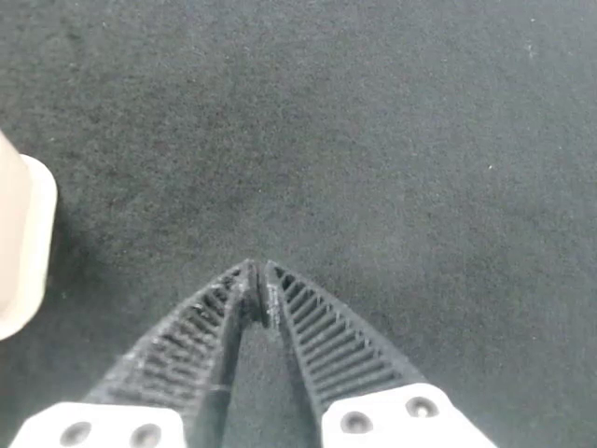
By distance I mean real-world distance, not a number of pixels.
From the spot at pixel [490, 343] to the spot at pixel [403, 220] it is 6.2 cm.
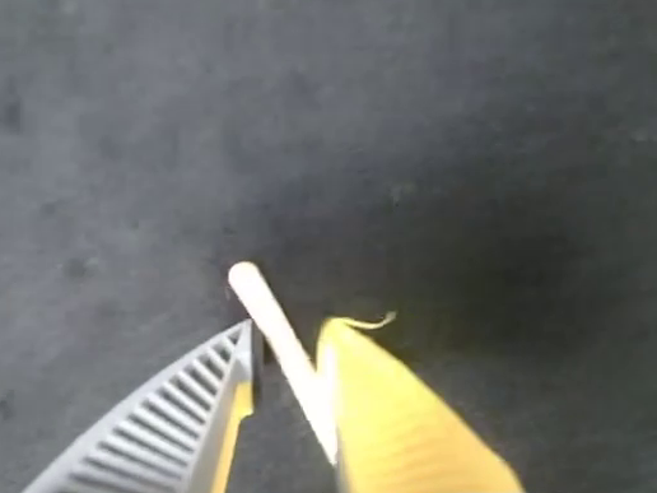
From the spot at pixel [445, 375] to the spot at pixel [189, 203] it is 6.6 cm.
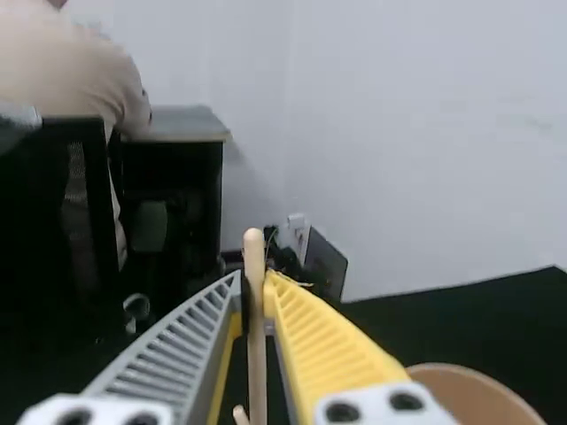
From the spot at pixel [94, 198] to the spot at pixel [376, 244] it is 77.5 cm.
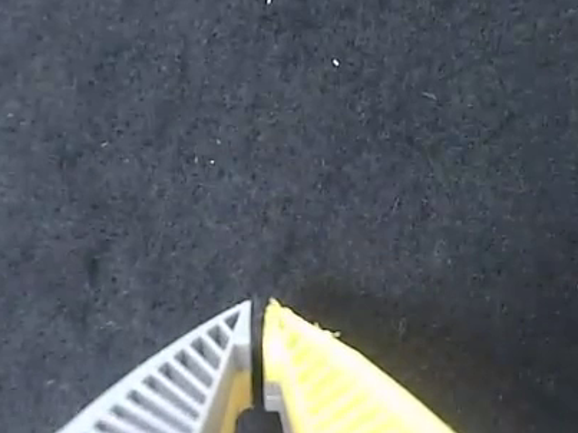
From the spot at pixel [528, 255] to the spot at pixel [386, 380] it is 6.3 cm.
